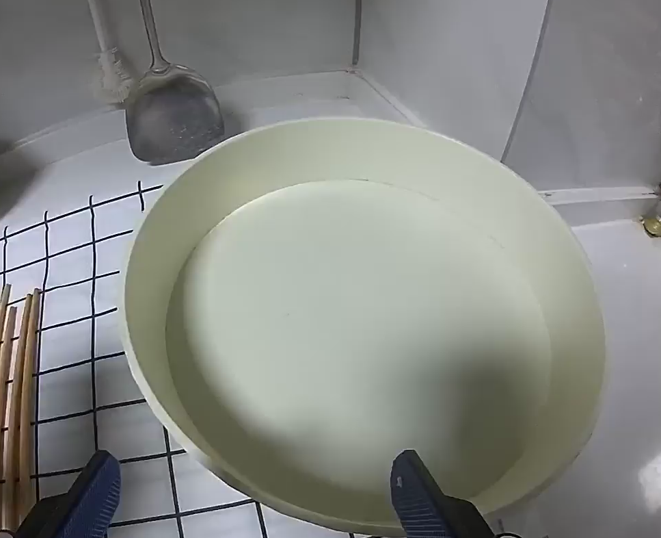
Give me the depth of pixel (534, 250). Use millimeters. 293 mm
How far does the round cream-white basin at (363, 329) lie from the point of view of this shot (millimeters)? 260 mm
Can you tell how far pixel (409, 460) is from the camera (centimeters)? 10.2 cm
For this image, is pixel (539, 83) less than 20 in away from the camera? yes
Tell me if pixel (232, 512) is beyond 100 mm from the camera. yes
